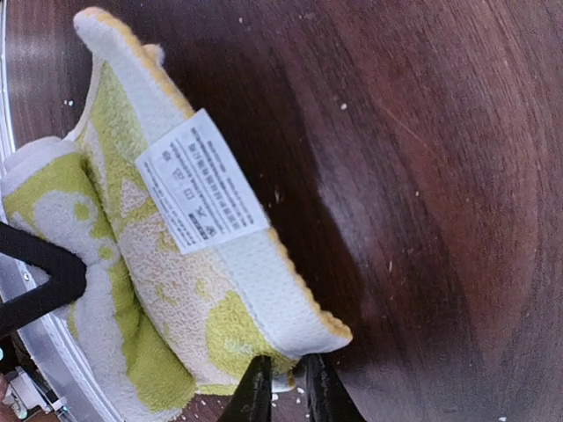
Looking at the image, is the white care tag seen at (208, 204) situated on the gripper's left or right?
Left
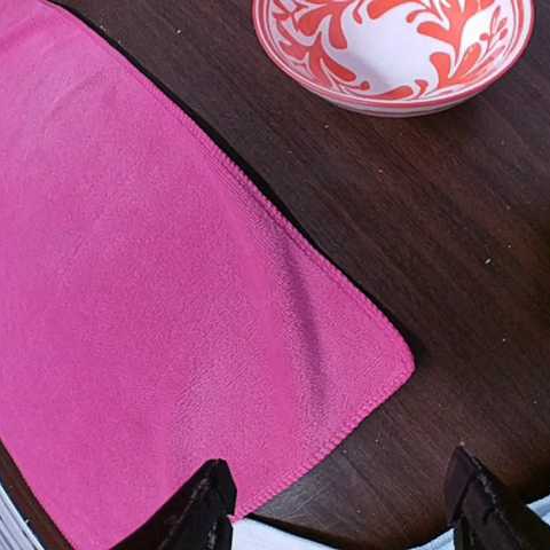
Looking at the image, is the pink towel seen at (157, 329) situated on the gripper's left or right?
Left
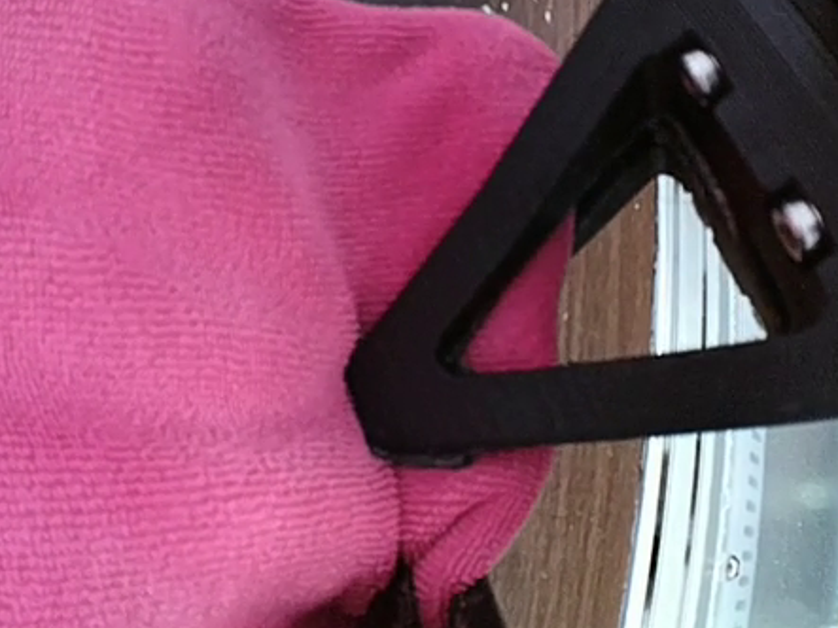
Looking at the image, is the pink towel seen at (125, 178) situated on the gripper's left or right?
Left
